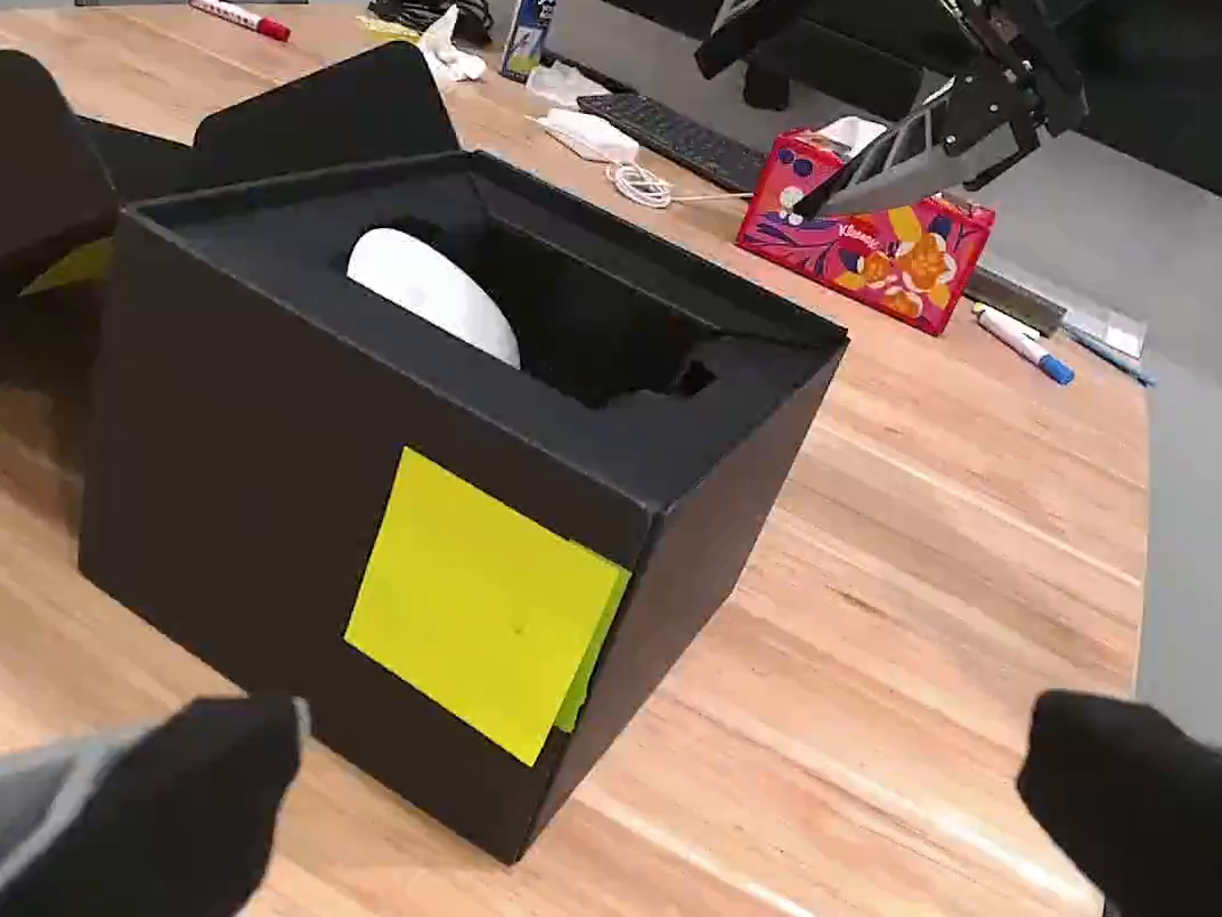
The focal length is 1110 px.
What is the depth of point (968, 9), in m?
0.397
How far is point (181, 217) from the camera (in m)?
0.376
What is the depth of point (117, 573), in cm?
41.0
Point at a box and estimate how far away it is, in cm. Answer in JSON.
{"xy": [311, 497], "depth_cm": 36.5}
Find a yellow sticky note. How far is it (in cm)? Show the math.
Location: (481, 630)
Edge pixels: (371, 552), (588, 674)
Size in the image = √((588 - 371)² + (674 - 552)²) = 249 px
Actual size ≈ 8.3 cm
Distance = focal length · actual size / size in the image = 1110 · 8.3 / 249 = 37.0 cm
